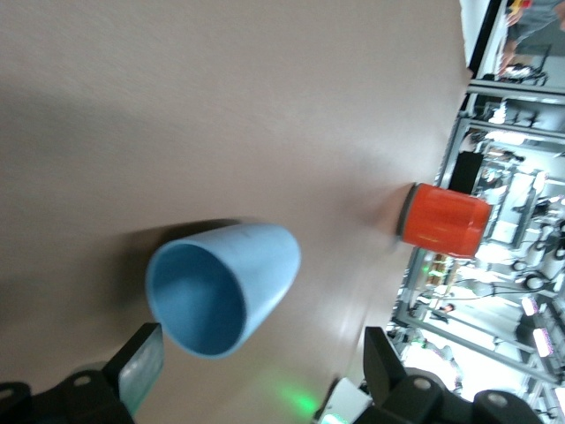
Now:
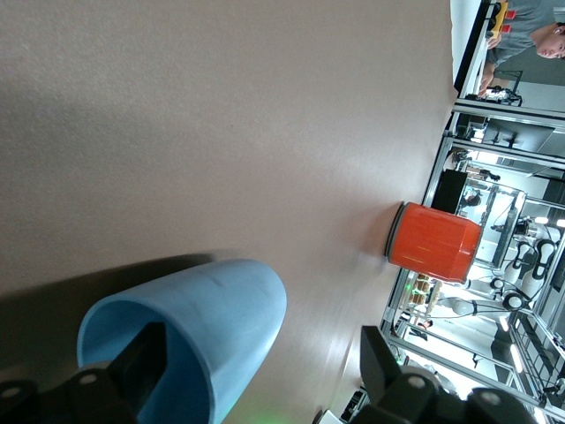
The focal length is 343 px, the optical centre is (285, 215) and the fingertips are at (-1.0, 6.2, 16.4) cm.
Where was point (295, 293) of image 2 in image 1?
[309, 261]
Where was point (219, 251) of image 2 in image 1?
[245, 217]
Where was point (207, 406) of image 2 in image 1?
[241, 318]
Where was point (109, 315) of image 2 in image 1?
[174, 255]
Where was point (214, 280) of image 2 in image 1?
[244, 234]
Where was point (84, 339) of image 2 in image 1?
[153, 275]
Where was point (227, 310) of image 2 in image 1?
[254, 255]
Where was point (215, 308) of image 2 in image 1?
[246, 253]
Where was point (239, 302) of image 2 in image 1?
[264, 249]
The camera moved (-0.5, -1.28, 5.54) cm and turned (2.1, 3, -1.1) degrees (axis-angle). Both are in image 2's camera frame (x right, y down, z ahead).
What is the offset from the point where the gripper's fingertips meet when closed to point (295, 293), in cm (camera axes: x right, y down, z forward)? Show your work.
Same point in image 1: (309, 261)
Lens distortion: small
Corrected for the turn = (309, 261) rotated by (-2.1, -3, 1.1) degrees = (290, 274)
Parallax in y = 274 - 293 = -19 px
Pixels from centre = 274 - 215 = 59 px
Depth = (focal length * move down - pixels from centre * move ahead) / parallax = (343 * (-1.28) - 59 * 5.54) / (-19) = (-439.04 - 326.86) / (-19) = -765.9 / (-19) = 40.3 cm
Right of the camera = (x - centre x) * depth / focal length = (295 - 285) * 40.3 / 343 = 1.2 cm
Down from the camera = (y - centre y) * depth / focal length = (293 - 215) * 40.3 / 343 = 9.2 cm
Offset = (right, down, depth) - fingertips = (1.2, 9.2, 40.3) - (-1.0, 6.2, 16.4) = (2.2, 3.0, 23.9) cm
Between the fingers? no
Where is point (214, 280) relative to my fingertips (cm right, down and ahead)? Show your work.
Same point in image 1: (244, 234)
Lens distortion: small
Corrected for the turn = (244, 234) rotated by (-2.1, -3, 1.1) degrees = (225, 246)
Parallax in y = 246 - 280 = -34 px
Pixels from centre = 246 - 215 = 31 px
Depth = (focal length * move down - pixels from centre * move ahead) / parallax = (343 * (-1.28) - 31 * 5.54) / (-34) = (-439.04 - 171.74) / (-34) = -610.78 / (-34) = 18.0 cm
Right of the camera = (x - centre x) * depth / focal length = (214 - 285) * 18.0 / 343 = -3.7 cm
Down from the camera = (y - centre y) * depth / focal length = (280 - 215) * 18.0 / 343 = 3.4 cm
Offset = (right, down, depth) - fingertips = (-3.7, 3.4, 18.0) - (-1.0, 6.2, 16.4) = (-2.7, -2.8, 1.6) cm
Between the fingers? no
